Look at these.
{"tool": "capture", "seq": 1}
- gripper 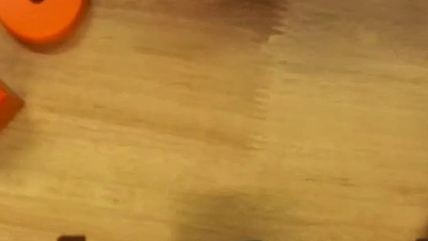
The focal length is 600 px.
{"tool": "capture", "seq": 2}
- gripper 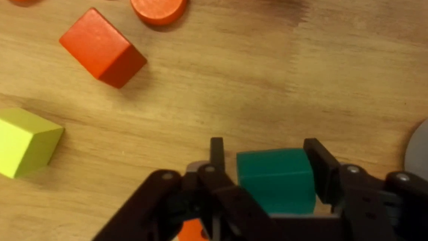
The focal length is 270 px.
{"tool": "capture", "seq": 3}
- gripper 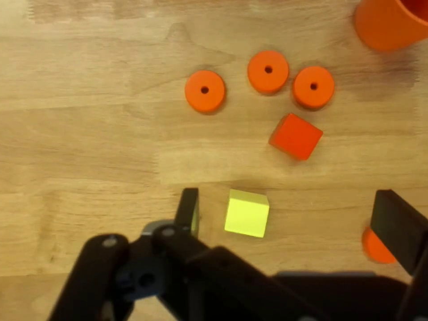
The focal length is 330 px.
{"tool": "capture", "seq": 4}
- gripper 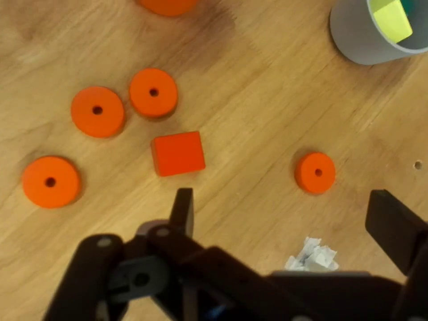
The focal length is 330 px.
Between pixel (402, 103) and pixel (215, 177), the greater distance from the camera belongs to pixel (402, 103).
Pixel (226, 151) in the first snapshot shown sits 25.4 cm from the camera.
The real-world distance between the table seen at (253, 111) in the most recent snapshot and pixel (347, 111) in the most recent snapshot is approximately 9.6 cm.
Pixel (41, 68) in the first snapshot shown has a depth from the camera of 24.6 cm.
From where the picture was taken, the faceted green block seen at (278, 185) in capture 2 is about 14.1 cm away.
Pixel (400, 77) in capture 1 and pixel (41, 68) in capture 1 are 14.8 cm apart.
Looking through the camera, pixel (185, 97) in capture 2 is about 18.2 cm away.
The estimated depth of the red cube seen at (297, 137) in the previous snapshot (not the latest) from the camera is 26.6 cm.
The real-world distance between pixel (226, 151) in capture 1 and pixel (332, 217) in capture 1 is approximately 5.2 cm.
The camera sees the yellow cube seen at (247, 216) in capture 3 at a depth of 27.2 cm.
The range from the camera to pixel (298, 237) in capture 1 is 25.5 cm.
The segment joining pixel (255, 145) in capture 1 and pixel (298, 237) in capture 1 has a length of 4.3 cm.
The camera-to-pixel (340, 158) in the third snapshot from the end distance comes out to 17.7 cm.
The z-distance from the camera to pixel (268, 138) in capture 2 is 17.9 cm.
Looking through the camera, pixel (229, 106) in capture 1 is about 25.5 cm away.
